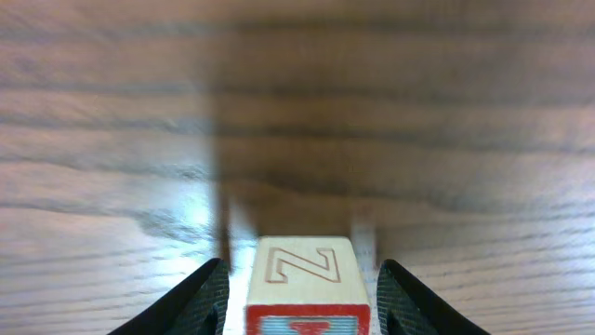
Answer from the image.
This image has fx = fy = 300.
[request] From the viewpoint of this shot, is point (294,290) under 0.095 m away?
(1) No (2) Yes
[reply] 2
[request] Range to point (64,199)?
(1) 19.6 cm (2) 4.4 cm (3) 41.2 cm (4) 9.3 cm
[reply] 4
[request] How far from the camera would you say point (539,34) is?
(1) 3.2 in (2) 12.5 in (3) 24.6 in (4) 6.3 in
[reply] 1
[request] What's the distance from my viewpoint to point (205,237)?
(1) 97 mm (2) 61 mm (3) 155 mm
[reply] 1
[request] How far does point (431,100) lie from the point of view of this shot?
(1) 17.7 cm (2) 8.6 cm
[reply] 2
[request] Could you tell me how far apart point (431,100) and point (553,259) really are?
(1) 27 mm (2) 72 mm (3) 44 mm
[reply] 2
